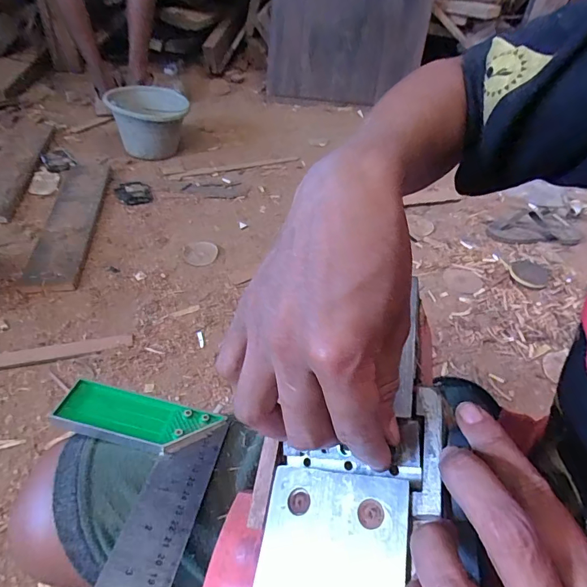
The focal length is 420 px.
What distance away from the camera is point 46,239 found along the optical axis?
103.2cm

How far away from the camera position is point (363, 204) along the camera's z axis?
192 mm

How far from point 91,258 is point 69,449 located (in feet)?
2.612

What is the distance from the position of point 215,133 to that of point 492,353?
1.314 m

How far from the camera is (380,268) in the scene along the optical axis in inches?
6.99

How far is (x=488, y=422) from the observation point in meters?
0.202

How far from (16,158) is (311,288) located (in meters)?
1.467

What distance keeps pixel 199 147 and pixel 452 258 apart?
0.982 metres

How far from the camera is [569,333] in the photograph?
964mm

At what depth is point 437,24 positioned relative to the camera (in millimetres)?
2007

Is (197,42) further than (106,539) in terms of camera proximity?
Yes

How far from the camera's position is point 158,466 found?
0.290 meters

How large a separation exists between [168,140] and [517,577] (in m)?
1.464

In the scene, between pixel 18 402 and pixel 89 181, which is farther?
pixel 89 181

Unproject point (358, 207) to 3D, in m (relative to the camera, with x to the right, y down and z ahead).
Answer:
(0.029, -0.039, 0.192)

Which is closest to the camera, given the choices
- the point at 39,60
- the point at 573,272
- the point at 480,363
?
the point at 480,363

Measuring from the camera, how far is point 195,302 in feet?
3.064

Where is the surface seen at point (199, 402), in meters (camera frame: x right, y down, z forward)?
(-0.168, 0.194, 0.746)

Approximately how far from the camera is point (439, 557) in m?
0.161

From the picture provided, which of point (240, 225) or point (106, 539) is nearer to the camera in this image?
point (106, 539)

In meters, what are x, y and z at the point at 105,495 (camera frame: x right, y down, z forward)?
(-0.125, 0.134, 0.276)

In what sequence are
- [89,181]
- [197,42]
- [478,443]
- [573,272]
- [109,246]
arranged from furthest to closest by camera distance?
1. [197,42]
2. [89,181]
3. [573,272]
4. [109,246]
5. [478,443]

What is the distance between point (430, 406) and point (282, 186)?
1.219 metres
